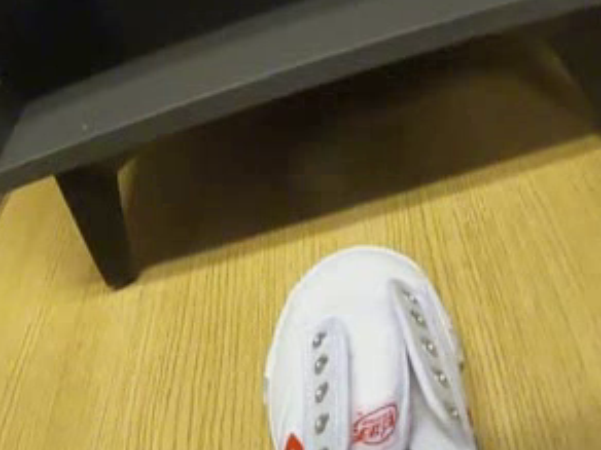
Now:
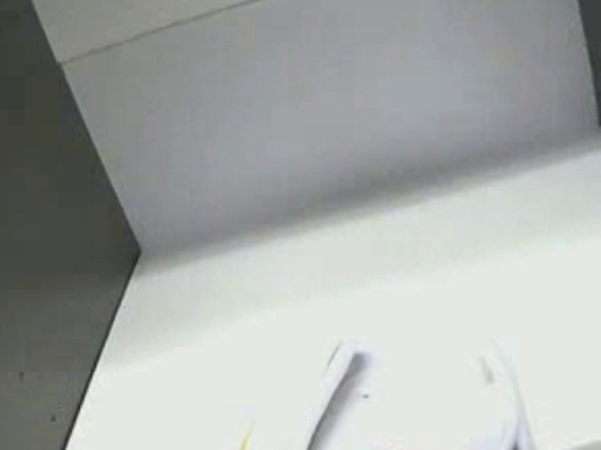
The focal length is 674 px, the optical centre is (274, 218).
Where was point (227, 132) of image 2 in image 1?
out of view
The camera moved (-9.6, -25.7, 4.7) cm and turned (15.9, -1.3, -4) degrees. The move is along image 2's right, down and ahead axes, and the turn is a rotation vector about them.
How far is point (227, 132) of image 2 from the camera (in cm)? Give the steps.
In image 1: out of view, so can't triangulate
Estimated depth ≈ 43.6 cm
